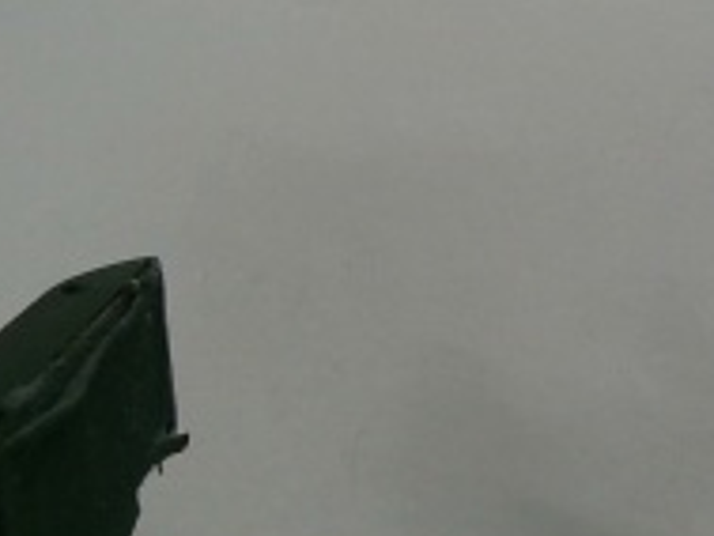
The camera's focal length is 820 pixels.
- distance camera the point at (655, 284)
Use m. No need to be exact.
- Its depth is about 0.16 meters.
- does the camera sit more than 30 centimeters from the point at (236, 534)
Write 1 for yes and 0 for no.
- 0
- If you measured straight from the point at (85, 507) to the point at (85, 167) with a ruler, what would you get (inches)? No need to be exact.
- About 5 inches apart.
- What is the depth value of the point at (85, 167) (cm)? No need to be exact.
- Around 19 centimeters.
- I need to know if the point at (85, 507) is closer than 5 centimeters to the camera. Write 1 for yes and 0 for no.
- 0
